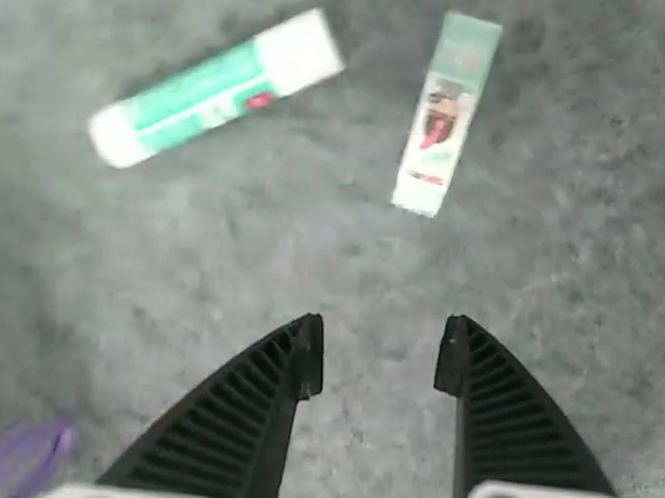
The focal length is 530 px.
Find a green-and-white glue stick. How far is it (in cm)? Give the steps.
Pixel: (293, 54)
Edge pixels: (96, 146), (332, 37)
Size in the image = √((332 − 96)² + (146 − 37)²) = 260 px
Actual size ≈ 8.9 cm
Depth = focal length × actual size ÷ size in the image = 530 × 8.9 ÷ 260 = 18.1 cm
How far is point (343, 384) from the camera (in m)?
0.211
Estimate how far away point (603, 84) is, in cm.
17.6
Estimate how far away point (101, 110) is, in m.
0.193
